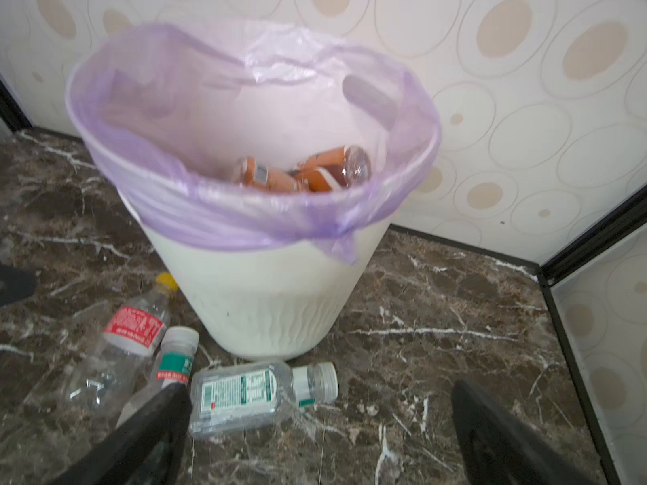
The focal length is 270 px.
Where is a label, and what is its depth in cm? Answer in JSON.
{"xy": [133, 324], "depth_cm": 31.3}
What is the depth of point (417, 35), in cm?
36.2
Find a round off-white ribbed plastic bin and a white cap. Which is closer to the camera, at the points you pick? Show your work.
Round off-white ribbed plastic bin: at (268, 298), depth ≈ 20.9 cm
White cap: at (179, 334), depth ≈ 32.7 cm
Comparison: 20.9 < 32.7
Closer to the camera: round off-white ribbed plastic bin
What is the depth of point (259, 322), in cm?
24.8
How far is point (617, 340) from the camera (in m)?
0.434
